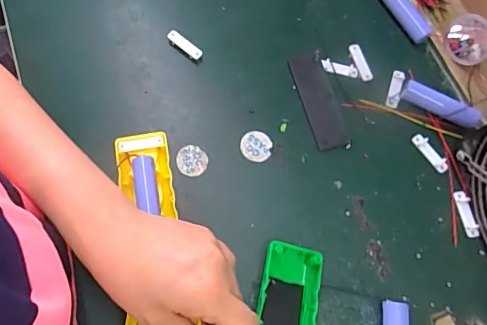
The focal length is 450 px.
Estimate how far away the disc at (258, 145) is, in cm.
38.7
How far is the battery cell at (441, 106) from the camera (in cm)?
39.4
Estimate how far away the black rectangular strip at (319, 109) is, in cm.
40.1
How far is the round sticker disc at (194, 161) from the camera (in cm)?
38.0
